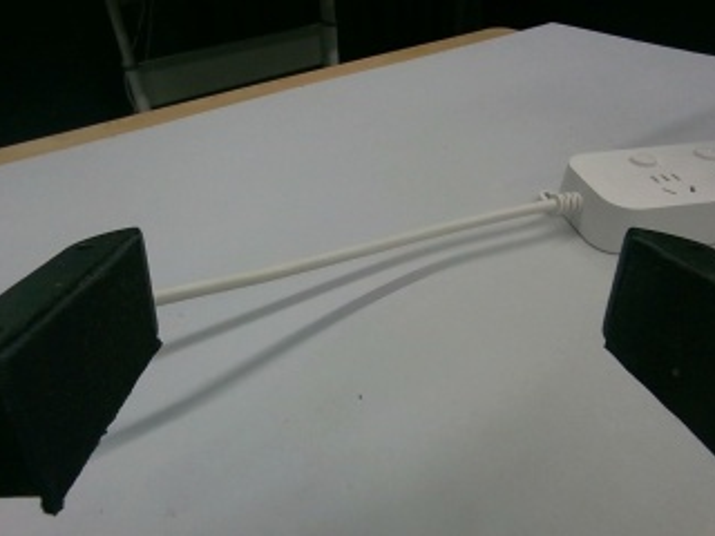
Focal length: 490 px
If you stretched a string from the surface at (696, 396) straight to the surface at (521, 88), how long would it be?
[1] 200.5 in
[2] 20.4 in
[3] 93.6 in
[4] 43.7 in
2
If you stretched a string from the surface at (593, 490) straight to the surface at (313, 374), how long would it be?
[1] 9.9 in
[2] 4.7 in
2
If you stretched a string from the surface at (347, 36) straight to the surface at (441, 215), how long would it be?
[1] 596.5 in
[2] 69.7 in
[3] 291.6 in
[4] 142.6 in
2
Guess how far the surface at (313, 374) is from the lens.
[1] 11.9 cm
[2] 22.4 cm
2
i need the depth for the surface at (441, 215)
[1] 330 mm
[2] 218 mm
1
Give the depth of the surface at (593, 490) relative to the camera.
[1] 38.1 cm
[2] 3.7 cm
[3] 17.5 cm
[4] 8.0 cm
3
